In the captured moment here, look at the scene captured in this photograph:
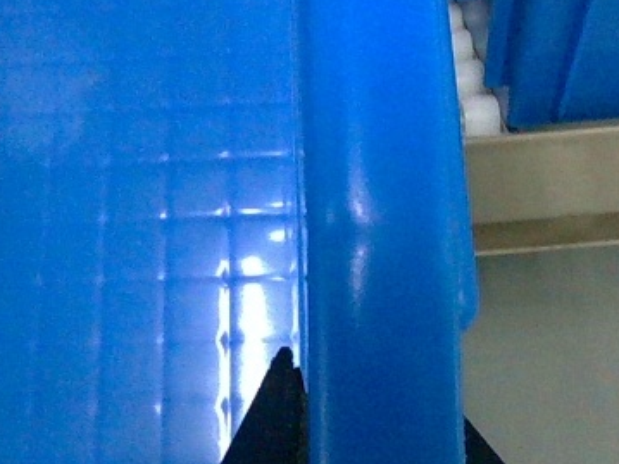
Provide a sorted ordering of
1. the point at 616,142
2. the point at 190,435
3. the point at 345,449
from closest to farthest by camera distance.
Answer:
1. the point at 345,449
2. the point at 190,435
3. the point at 616,142

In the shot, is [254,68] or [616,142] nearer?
[254,68]

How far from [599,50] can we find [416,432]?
322 millimetres

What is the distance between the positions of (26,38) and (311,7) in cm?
21.5

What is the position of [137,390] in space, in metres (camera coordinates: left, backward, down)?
(0.057, -0.226, 0.052)

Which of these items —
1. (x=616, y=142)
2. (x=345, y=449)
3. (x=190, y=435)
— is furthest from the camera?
(x=616, y=142)

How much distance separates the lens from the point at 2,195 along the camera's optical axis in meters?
0.244

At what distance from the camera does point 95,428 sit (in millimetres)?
223

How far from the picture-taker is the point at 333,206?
74 mm

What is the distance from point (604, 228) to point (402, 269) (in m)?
0.401

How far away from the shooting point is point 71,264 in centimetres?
23.8

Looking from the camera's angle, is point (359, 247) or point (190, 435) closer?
point (359, 247)

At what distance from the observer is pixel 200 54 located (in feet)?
0.859

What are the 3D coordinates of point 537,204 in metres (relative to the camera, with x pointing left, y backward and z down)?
(-0.137, -0.418, -0.017)

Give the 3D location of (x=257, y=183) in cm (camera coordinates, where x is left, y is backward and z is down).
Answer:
(1.9, -24.8, -1.8)

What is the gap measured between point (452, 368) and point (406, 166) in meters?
0.022

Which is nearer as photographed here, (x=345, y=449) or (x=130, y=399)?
(x=345, y=449)

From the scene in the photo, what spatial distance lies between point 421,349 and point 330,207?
0.017m

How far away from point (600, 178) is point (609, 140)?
0.106ft

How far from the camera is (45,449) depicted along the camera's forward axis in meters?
0.221

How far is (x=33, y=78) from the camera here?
255mm

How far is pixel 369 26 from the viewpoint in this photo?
3.09 inches

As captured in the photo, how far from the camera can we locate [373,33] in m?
0.078
